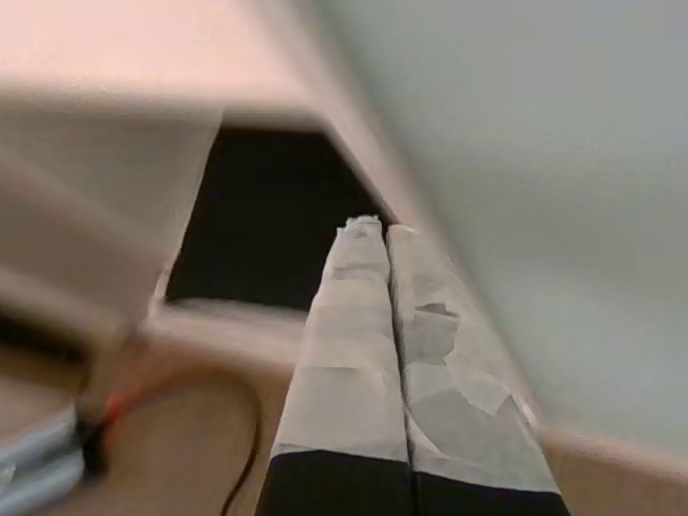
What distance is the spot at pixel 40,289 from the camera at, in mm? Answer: Around 759 millimeters
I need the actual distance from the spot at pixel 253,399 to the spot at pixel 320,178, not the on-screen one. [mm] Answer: Around 328 millimeters
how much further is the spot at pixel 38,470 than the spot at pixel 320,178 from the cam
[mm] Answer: Around 127 millimeters
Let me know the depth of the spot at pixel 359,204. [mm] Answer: Around 749 millimeters
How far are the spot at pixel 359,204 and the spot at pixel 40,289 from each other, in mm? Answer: Around 397 millimeters
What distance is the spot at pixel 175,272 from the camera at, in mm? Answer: Around 825 millimeters
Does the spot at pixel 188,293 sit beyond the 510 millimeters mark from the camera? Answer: Yes
